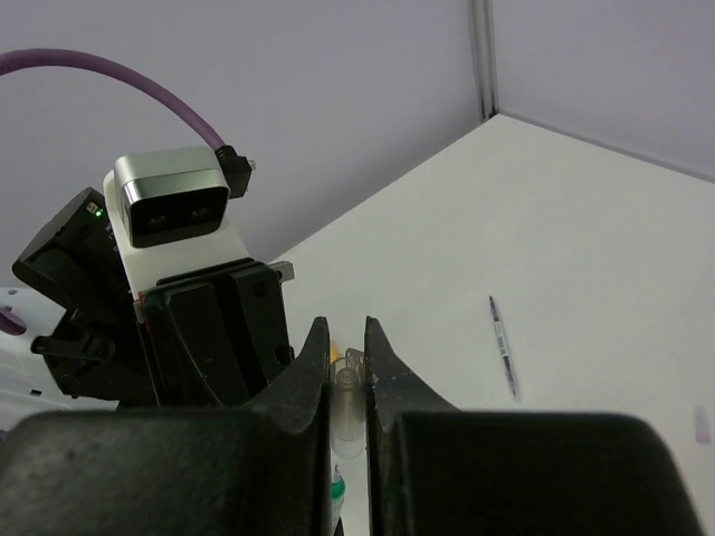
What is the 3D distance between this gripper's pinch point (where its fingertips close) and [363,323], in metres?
0.441

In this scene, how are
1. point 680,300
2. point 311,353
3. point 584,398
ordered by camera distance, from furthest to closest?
1. point 680,300
2. point 584,398
3. point 311,353

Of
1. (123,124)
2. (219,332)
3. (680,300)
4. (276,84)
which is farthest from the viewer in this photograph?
(276,84)

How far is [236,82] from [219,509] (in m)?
0.674

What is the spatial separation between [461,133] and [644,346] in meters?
0.570

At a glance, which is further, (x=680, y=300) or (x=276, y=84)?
(x=276, y=84)

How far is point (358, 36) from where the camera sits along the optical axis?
678 millimetres

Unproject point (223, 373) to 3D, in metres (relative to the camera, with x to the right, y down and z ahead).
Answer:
(-0.058, 0.046, 0.191)

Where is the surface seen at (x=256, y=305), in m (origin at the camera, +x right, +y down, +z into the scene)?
(-0.046, 0.017, 0.201)

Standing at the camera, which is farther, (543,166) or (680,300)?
(543,166)

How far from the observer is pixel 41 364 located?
0.954ft

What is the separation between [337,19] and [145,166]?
23.11 inches

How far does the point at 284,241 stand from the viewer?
31.50 inches

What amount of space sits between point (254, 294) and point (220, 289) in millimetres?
16

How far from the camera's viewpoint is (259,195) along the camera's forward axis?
28.73 inches

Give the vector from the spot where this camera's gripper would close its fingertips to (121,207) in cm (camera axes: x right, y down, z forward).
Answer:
(-9.4, -4.6, 2.8)

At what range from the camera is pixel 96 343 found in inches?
10.82

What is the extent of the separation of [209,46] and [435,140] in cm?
45.6

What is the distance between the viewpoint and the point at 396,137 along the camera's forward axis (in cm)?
81.4

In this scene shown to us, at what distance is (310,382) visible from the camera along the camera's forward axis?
0.092m

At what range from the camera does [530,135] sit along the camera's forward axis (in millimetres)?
772

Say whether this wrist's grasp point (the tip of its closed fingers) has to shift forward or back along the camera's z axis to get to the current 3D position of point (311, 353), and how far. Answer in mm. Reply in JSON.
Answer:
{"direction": "back", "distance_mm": 37}

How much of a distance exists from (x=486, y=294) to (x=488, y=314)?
0.104ft

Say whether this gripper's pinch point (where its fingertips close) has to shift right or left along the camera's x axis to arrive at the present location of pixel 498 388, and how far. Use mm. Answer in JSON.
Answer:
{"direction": "right", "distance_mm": 157}

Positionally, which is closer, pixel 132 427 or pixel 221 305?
pixel 132 427

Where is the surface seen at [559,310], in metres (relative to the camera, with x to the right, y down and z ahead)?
(0.241, 0.050, 0.515)

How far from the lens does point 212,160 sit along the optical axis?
7.26 inches
